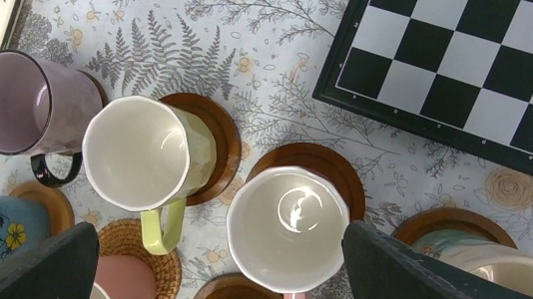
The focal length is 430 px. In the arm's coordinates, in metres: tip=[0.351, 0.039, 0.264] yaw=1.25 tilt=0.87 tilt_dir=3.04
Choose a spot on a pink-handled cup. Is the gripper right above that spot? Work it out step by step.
Pink-handled cup: pixel (287, 214)
Going straight down, the gripper lands at: (287, 193)
Error right in the image ~ -0.002 m
Error up in the image ~ -0.020 m
Image right, in the arm's axes = (cos(yaw), sin(yaw)) = (cos(1.25), sin(1.25)) = (0.315, 0.949)
Image up, in the arm's axes = (-sin(yaw), cos(yaw)) = (-0.949, 0.315)
Move = error right * image right + error up * image up = -0.002 * (0.315, 0.949) + (-0.020) * (-0.949, 0.315) = (0.018, -0.008) m
Target = tip + move = (0.351, 0.039) + (0.018, -0.008) = (0.369, 0.031) m
Distance to move = sqrt(0.018**2 + (-0.008)**2) = 0.01970 m
Lined up (within 0.02 m)? 0.01970 < 0.02, so yes
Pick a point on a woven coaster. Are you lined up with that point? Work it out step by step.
Woven coaster: pixel (120, 236)
Going straight down, the gripper lands at: (287, 193)
Error right in the image ~ -0.177 m
Error up in the image ~ -0.050 m
Image right, in the arm's axes = (cos(yaw), sin(yaw)) = (cos(1.25), sin(1.25)) = (0.315, 0.949)
Image up, in the arm's axes = (-sin(yaw), cos(yaw)) = (-0.949, 0.315)
Move = error right * image right + error up * image up = -0.177 * (0.315, 0.949) + (-0.050) * (-0.949, 0.315) = (-0.008, -0.184) m
Target = tip + move = (0.351, 0.039) + (-0.008, -0.184) = (0.343, -0.145) m
Distance to move = sqrt((-0.008)**2 + (-0.184)**2) = 0.184 m
Lined up (within 0.02 m)? 0.184 >= 0.02, so no
